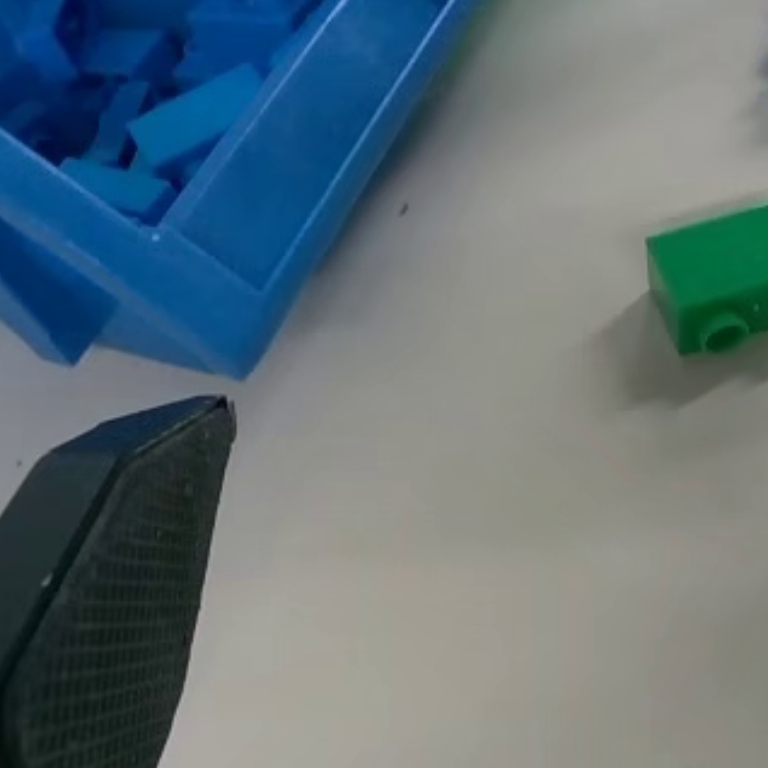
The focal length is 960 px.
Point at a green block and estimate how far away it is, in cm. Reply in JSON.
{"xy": [735, 276], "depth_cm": 17.8}
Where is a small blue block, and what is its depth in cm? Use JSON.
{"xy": [182, 129], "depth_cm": 22.3}
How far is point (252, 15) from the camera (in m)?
0.24
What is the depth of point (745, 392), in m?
0.18
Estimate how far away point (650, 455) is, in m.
0.18
